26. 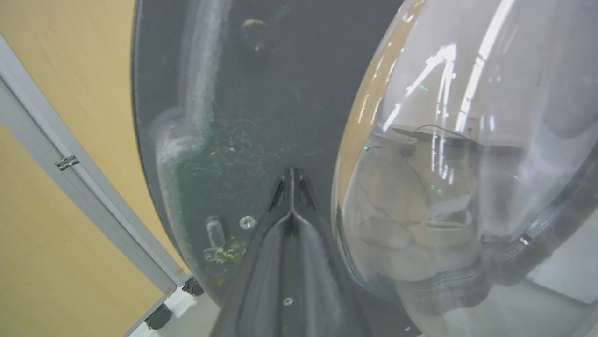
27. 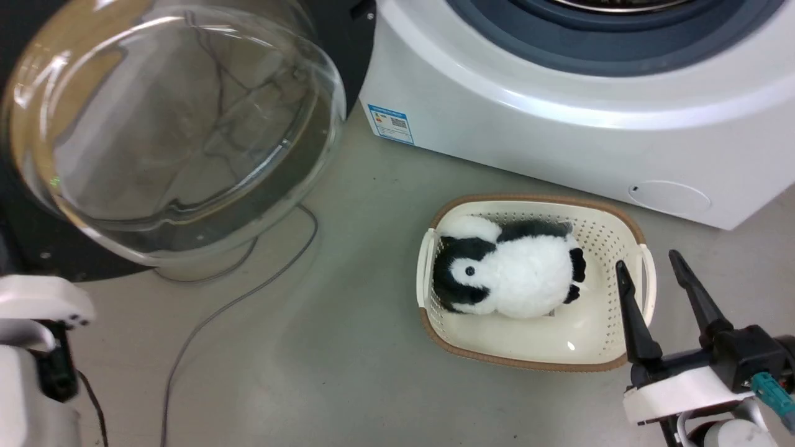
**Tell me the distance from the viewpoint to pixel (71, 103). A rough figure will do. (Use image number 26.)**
The camera is 45 centimeters from pixel (71, 103).

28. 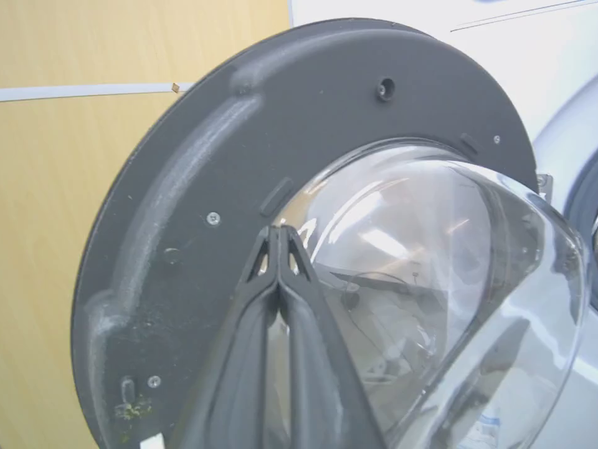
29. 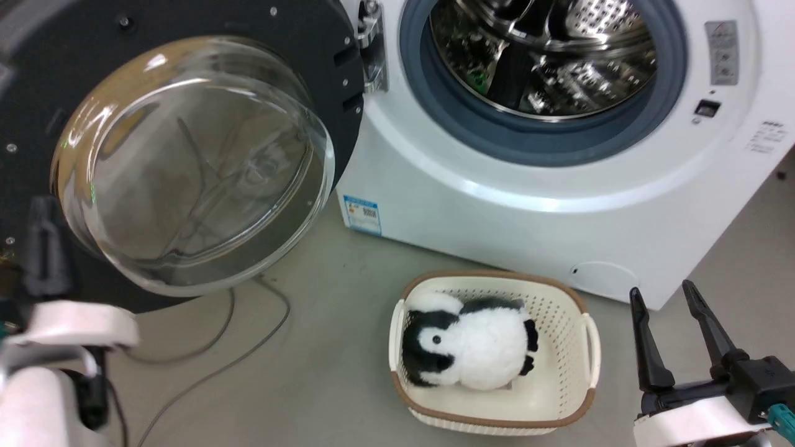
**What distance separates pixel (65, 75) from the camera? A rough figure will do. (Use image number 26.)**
Looks like 43 centimeters.

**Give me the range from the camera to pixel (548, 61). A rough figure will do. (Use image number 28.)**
Its depth is about 33 centimeters.

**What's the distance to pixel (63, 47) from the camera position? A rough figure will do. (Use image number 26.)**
Its depth is about 41 centimeters.

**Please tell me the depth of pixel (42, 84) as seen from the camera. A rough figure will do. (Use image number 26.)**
It's 43 centimeters away.

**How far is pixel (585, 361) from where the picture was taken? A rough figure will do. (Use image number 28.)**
It's 43 centimeters away.

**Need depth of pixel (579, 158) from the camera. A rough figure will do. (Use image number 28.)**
I'd estimate 36 centimeters.

